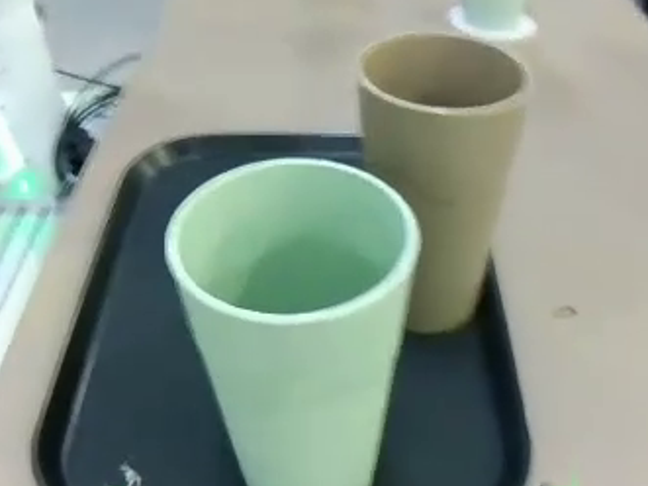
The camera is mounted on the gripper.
(1) distance from camera to the black tray located at (96, 400)?
A: 31.1 inches B: 15.3 inches
Solution: B
(2) Work out how far the brown cup located at (447, 165) is from the camera's viewpoint.
A: 12.9 inches B: 3.4 inches C: 5.3 inches D: 8.3 inches
Solution: A
(3) Assess if the green cup located at (288, 332) is at a larger distance from the camera than the point at (141, 430).
A: No B: Yes
Solution: A
(4) Of the point at (484, 34) and the point at (547, 449), which is a longer way from the camera?
A: the point at (484, 34) B: the point at (547, 449)
Solution: A
